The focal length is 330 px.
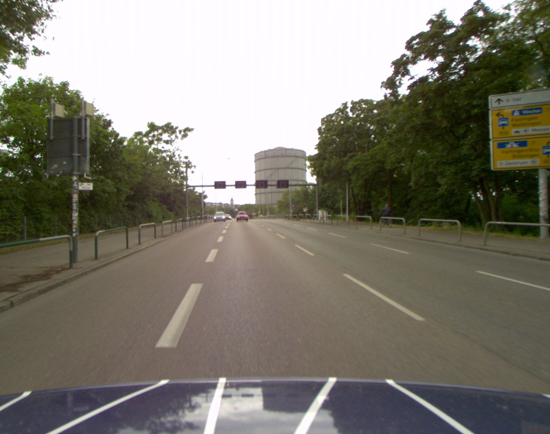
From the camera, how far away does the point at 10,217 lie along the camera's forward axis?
12.4 metres

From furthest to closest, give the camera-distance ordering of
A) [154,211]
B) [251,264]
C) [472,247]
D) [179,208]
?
1. [179,208]
2. [154,211]
3. [472,247]
4. [251,264]

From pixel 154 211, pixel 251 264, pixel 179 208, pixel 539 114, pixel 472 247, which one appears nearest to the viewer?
pixel 251 264

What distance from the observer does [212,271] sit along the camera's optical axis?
857 cm

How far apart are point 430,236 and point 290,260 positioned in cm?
1149

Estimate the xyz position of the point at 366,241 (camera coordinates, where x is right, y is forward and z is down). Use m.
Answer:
(4.23, 16.86, 1.21)

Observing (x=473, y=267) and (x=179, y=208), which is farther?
(x=179, y=208)

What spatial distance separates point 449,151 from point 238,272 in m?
15.2

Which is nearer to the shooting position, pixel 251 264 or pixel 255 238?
pixel 251 264

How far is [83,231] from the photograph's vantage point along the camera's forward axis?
18.4 m

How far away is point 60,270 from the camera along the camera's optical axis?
8.18 meters

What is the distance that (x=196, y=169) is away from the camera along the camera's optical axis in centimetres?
3982

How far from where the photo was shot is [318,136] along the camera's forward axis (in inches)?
1462

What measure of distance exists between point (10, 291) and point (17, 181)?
12111 millimetres

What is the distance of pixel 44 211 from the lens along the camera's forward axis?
14075 millimetres

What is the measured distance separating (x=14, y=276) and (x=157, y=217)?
28325mm

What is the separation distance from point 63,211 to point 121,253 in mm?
7586

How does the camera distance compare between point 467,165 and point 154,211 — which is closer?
point 467,165

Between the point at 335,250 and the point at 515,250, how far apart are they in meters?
5.99

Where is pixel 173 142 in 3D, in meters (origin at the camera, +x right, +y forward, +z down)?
(-12.78, 38.76, -9.25)

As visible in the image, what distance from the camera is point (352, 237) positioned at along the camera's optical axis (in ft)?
63.4

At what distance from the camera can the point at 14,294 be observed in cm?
574

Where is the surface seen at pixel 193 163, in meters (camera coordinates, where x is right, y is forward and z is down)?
(-10.62, 40.17, -6.78)
